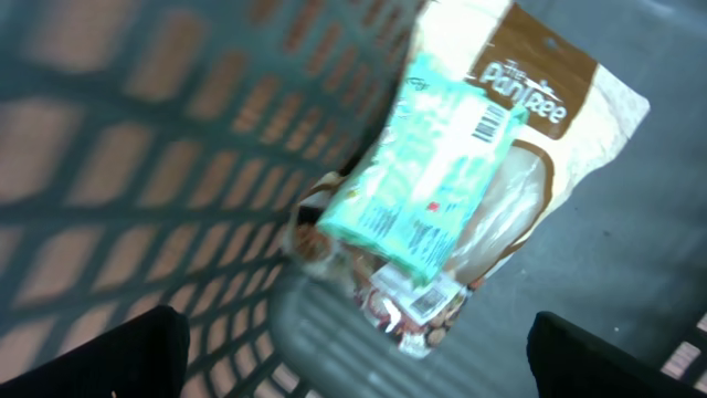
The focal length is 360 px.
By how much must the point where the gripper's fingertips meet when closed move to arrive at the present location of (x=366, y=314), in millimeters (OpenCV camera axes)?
(9, 46, 154)

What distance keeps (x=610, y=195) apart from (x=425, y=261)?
0.451ft

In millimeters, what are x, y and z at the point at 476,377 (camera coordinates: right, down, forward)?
(87, 126, 254)

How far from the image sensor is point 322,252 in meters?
0.247

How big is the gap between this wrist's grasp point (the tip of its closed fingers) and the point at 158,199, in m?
0.085

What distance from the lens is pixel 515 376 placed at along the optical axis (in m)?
0.247

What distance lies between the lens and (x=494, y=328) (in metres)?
0.250

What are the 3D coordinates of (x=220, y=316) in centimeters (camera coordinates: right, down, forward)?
(-8.4, 7.3, 22.4)

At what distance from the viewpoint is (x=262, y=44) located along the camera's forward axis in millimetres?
130

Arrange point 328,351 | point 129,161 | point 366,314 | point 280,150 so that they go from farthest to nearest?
point 328,351 → point 366,314 → point 280,150 → point 129,161

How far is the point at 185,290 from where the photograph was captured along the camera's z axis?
177 millimetres

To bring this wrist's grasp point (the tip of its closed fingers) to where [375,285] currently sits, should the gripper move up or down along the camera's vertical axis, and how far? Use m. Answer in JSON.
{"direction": "down", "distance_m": 0.024}

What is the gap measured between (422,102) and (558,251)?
138mm

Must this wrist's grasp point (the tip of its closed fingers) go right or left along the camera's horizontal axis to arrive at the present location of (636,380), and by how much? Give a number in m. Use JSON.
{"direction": "right", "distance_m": 0.049}

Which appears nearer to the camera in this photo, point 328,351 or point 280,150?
point 280,150

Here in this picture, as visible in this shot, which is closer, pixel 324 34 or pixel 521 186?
pixel 324 34

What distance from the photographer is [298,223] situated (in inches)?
9.35

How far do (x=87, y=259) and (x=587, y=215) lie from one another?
271 mm

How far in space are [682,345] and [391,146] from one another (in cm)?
20.5

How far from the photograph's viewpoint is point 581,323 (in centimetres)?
23.7

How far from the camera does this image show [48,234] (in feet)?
0.329

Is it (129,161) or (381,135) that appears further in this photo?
(381,135)

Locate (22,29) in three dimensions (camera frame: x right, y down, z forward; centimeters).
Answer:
(-6.8, -3.5, 7.3)

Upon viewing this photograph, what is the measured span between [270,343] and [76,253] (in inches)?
7.40

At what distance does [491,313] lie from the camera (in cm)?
25.1

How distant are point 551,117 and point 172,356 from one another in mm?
223

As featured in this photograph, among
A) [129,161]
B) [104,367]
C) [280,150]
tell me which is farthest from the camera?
[280,150]
